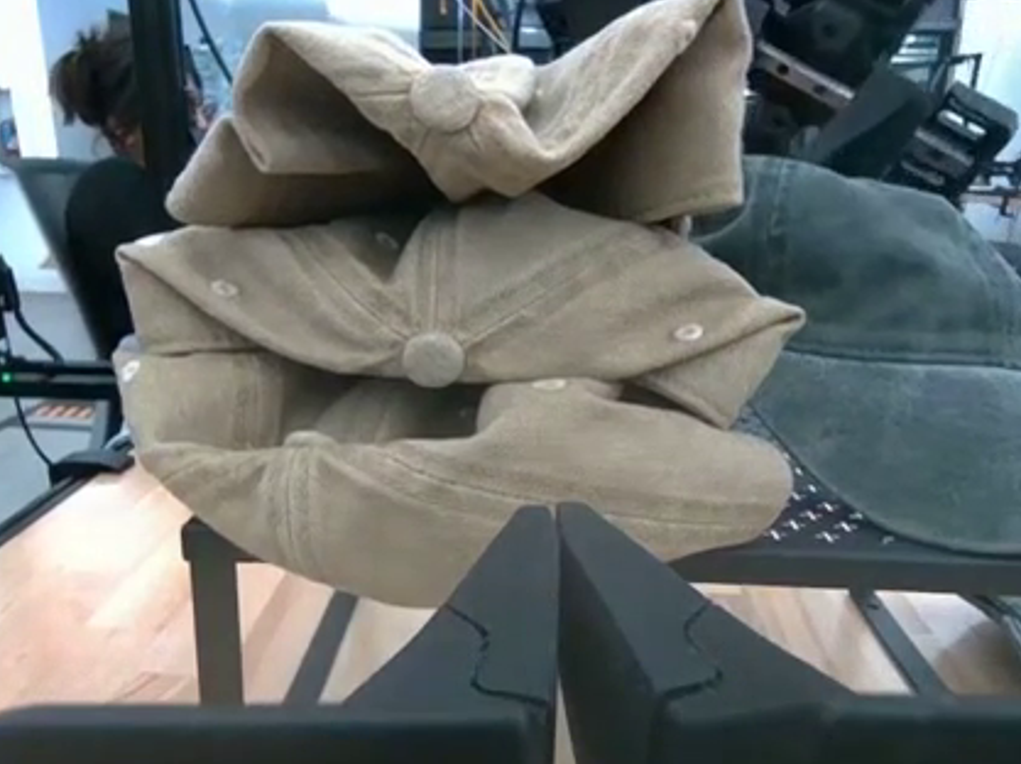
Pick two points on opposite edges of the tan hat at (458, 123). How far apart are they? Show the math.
Real size ≈ 13.9 cm
Edge pixels: (201, 148), (740, 97)
Size in pixels = √((740 − 201)² + (148 − 97)²) = 541 px
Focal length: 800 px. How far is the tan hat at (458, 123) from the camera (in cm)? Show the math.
Distance from the camera = focal length × real size ÷ size in pixels = 800 × 13.9 ÷ 541 = 20.6 cm
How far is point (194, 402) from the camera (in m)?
0.213
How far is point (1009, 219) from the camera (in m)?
4.109
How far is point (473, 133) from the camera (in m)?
0.189
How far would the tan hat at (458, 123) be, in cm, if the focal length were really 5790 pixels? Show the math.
Distance from the camera = focal length × real size ÷ size in pixels = 5790 × 13.9 ÷ 541 = 148.8 cm
